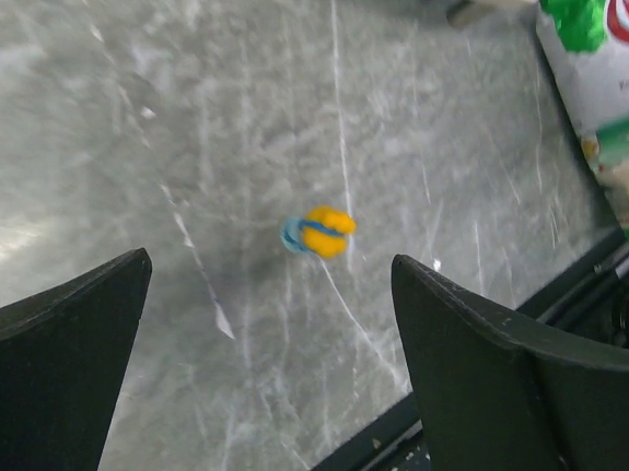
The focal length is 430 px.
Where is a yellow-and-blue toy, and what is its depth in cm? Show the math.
Position in the image: (319, 233)
Edges: (314, 253), (323, 207)
Size in pixels = √((323 − 314)² + (253 − 207)²) = 47 px
Physical size ≈ 2.9 cm
Distance = focal length × physical size / size in pixels = 430 × 2.9 / 47 = 26.5 cm
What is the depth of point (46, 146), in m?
0.24
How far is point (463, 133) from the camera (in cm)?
37.3
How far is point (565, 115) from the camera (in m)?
0.43
